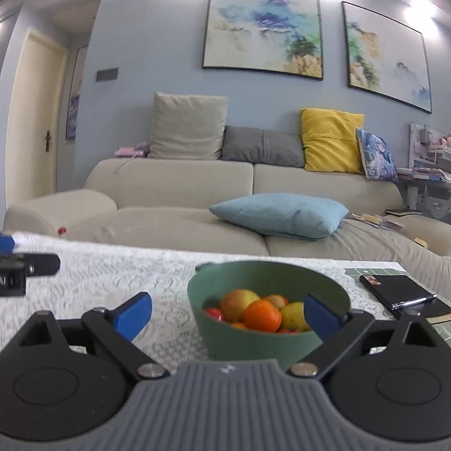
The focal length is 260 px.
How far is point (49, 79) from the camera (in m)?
2.088
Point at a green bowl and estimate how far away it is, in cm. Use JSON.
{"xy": [227, 342], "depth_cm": 23.8}
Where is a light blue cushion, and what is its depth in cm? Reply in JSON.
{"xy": [273, 213], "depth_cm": 86.8}
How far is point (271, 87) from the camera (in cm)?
146.6
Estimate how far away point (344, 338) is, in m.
0.070
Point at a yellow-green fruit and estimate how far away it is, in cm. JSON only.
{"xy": [292, 314], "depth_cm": 29.3}
